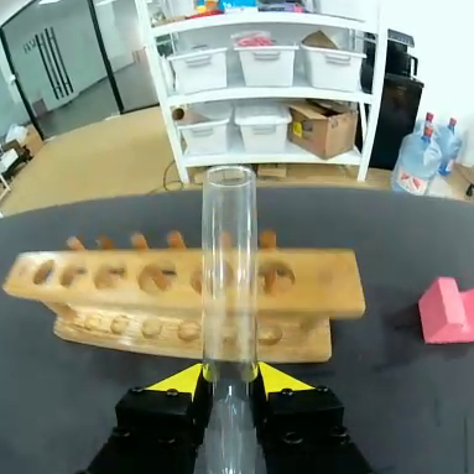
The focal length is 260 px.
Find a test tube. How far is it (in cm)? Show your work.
Position in the image: (229, 186)
Endpoints: (204, 363), (255, 363)
Size in the image = 255 - 204 = 51 px
Physical size: about 2.0 cm
Depth = focal length * physical size / size in the image = 260 * 2.0 / 51 = 10.2 cm
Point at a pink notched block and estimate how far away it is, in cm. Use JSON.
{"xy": [456, 317], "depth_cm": 14.7}
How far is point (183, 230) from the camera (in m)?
0.269
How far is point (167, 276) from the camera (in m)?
0.134
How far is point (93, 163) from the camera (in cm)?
200.9
